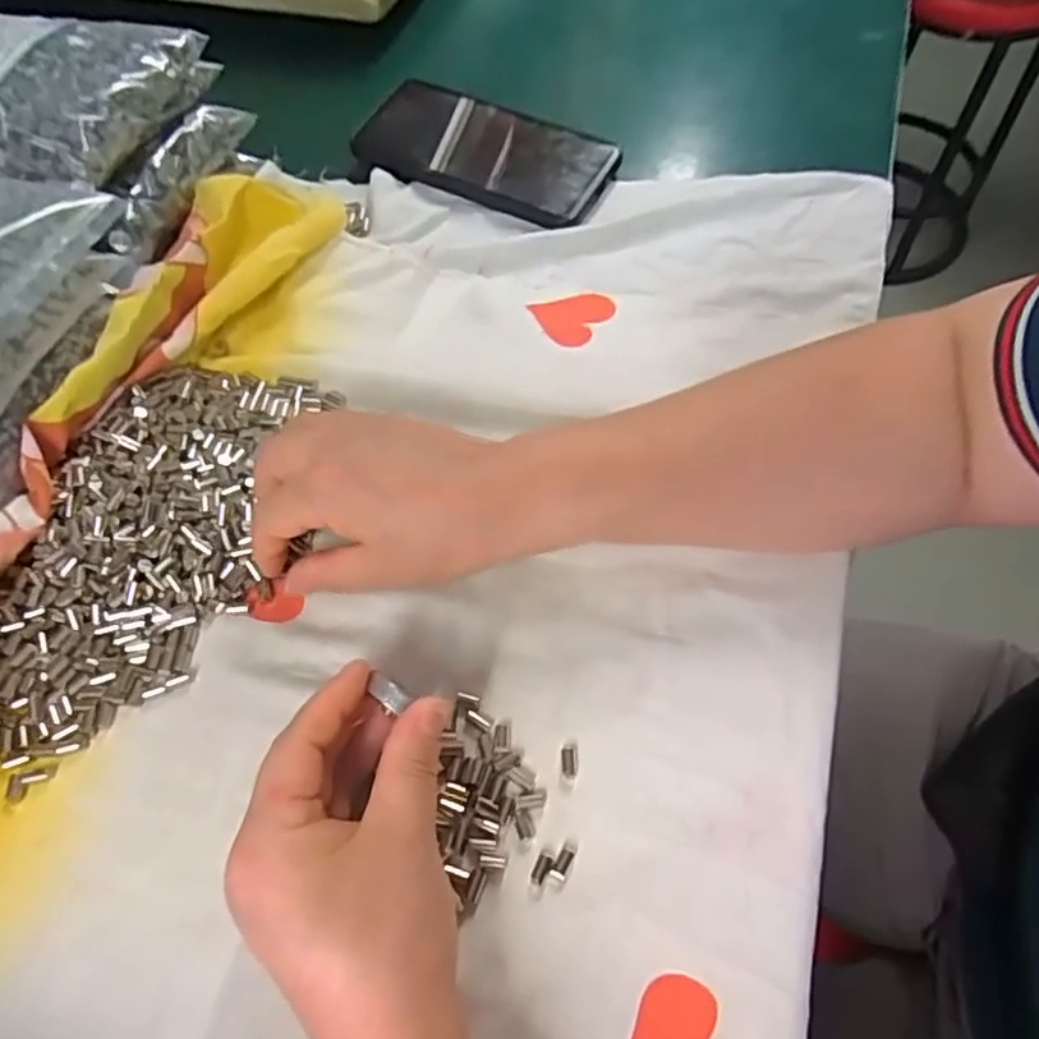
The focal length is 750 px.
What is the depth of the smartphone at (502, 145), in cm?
47.8
